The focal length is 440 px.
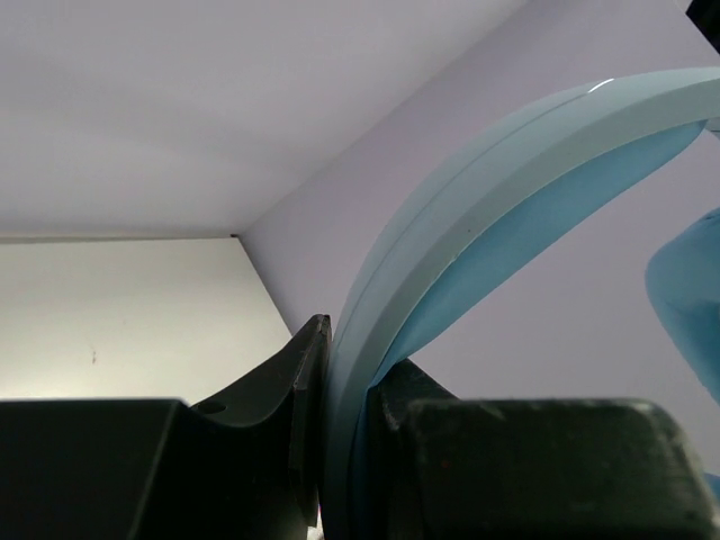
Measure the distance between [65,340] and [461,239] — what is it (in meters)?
0.665

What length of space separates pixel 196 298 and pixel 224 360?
0.429 feet

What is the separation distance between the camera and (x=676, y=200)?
69.2 cm

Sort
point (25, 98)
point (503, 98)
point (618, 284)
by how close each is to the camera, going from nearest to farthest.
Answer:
point (25, 98) < point (618, 284) < point (503, 98)

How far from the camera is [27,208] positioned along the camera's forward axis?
583 millimetres

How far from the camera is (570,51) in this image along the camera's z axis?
2.463 feet

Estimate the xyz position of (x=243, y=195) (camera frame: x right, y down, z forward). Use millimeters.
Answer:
(-240, -163, 883)

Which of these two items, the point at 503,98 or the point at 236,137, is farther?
the point at 503,98

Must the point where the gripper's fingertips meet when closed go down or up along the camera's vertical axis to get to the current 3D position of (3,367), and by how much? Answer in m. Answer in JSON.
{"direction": "down", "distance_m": 0.091}

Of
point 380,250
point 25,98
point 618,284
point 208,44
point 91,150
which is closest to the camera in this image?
point 380,250

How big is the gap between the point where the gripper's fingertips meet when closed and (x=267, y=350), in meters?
0.799

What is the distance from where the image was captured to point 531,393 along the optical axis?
0.802 m

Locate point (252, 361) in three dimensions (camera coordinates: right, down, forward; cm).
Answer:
(-21.6, 16.7, 85.9)

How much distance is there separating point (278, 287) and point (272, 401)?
97.4 centimetres

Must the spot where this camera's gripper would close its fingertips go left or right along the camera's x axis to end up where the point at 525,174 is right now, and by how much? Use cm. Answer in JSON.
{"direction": "right", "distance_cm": 3.5}

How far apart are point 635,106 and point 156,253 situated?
0.850m

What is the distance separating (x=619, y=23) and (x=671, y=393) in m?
0.617

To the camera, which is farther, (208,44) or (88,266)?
(88,266)

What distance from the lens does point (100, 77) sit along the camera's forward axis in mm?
461

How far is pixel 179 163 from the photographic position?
2.217 ft

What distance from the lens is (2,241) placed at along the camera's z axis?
0.595 m

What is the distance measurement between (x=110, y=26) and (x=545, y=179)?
0.489m

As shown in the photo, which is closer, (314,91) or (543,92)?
(314,91)

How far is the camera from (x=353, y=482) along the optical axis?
9.3 cm

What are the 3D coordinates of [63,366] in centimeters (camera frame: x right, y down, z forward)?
(-39.1, 11.7, 56.8)

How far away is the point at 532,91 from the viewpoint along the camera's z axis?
0.779m

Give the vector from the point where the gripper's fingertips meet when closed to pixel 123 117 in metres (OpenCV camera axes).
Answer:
(-0.285, -0.209, 0.380)
